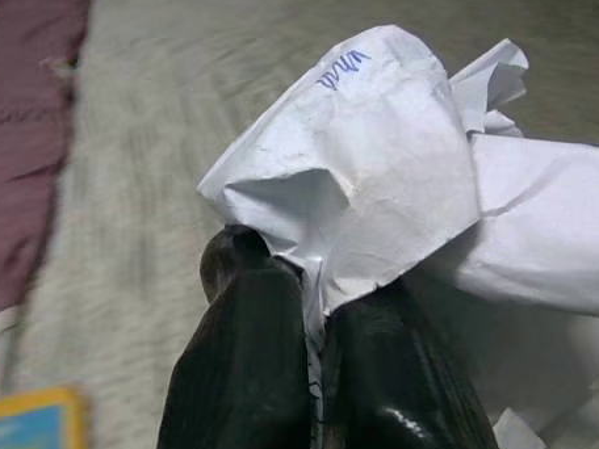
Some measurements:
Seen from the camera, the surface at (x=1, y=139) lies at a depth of 69.1cm.
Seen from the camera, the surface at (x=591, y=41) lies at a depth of 98.4cm.
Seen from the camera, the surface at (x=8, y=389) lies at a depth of 43.2cm.
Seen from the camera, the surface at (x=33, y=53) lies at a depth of 85.0cm.
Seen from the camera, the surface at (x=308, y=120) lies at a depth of 9.0cm.
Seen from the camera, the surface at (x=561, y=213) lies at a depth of 7.4cm.
